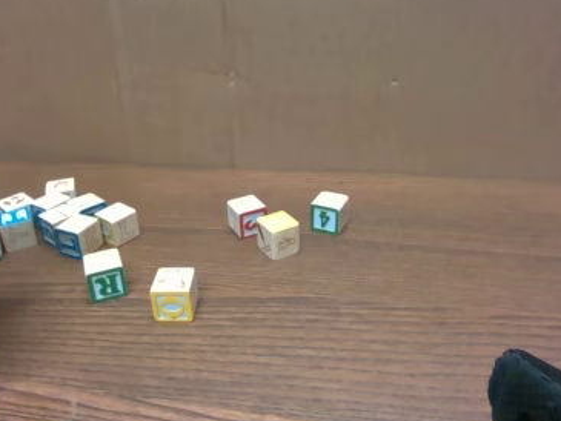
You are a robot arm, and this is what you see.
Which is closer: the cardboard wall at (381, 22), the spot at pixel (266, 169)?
cardboard wall at (381, 22)
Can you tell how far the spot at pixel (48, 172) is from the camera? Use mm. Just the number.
653
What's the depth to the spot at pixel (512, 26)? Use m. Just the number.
0.523
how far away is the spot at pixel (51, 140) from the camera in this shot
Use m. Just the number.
0.680
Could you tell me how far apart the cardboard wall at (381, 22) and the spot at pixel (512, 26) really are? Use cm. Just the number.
13.3
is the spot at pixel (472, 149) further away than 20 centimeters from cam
Yes
